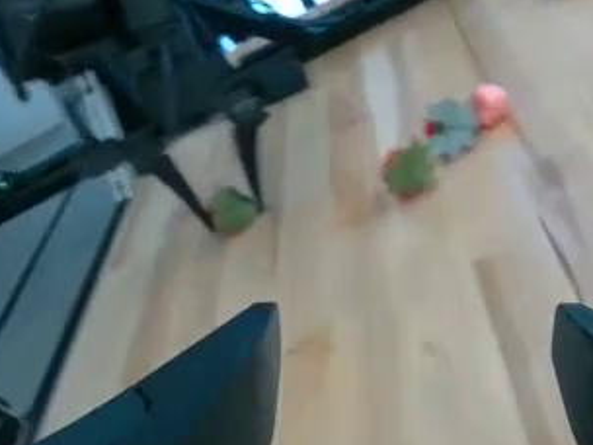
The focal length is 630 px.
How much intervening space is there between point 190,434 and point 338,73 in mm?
614

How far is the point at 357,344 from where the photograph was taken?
0.349 m

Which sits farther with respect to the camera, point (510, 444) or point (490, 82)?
point (490, 82)

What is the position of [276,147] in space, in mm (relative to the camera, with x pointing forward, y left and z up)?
(598, 17, 70)

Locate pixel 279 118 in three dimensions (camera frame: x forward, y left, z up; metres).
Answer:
(0.645, 0.015, 0.105)

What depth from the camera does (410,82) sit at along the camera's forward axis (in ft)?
1.803

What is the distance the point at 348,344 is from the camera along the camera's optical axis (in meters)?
0.353

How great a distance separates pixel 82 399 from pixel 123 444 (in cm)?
42.7

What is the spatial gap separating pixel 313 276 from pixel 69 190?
50.6 cm

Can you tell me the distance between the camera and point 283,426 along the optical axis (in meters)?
0.334

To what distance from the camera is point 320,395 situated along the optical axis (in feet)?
1.102

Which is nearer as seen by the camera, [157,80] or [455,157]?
[455,157]

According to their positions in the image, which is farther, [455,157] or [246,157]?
[246,157]

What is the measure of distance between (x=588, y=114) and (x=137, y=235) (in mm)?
412

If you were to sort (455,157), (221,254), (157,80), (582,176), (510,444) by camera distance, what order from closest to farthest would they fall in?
1. (510,444)
2. (582,176)
3. (455,157)
4. (157,80)
5. (221,254)

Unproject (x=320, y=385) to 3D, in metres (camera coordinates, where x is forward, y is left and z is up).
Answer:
(0.341, -0.014, -0.087)

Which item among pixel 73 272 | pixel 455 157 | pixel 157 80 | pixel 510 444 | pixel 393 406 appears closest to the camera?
pixel 510 444

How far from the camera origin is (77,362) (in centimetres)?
49.9

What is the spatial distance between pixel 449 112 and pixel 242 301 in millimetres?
191

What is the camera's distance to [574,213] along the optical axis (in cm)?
33.0

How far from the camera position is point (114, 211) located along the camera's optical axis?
688 millimetres

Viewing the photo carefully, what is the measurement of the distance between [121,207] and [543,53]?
1.455 feet

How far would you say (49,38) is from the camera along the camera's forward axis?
1.433ft
